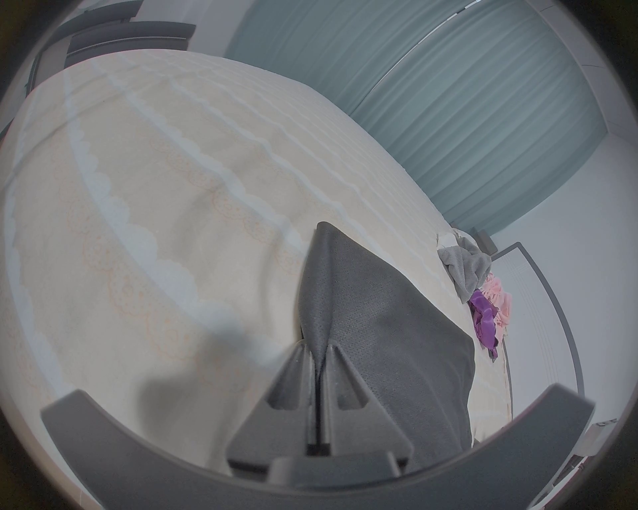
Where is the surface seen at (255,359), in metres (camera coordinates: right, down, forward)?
(-0.030, 0.050, 0.072)

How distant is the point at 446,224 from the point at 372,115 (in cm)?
100.1

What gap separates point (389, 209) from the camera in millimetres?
296

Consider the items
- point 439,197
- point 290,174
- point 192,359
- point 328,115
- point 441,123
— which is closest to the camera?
point 192,359

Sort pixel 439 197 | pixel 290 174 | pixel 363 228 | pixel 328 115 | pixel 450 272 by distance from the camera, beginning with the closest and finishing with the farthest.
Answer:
pixel 290 174 < pixel 363 228 < pixel 450 272 < pixel 328 115 < pixel 439 197

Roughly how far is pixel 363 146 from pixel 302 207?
0.50m

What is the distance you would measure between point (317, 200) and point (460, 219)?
5.904 feet

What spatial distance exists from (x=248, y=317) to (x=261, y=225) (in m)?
0.06

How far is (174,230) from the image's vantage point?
3.02 inches

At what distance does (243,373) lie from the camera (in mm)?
66

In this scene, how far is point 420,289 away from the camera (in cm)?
21.6

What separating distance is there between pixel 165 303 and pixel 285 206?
108 mm

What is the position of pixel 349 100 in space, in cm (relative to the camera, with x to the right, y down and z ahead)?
(24.6, -123.7, 107.4)

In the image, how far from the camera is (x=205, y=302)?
72 mm

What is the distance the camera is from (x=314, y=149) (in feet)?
0.78

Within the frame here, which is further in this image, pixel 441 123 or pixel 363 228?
pixel 441 123

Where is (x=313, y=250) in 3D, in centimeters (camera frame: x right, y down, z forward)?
(-0.4, -0.3, 12.7)

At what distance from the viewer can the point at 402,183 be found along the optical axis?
579 mm

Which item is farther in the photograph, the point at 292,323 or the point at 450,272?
the point at 450,272

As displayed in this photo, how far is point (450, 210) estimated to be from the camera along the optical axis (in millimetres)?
1319

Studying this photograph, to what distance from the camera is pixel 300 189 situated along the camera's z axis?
0.530ft

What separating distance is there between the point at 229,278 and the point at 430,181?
1.67m
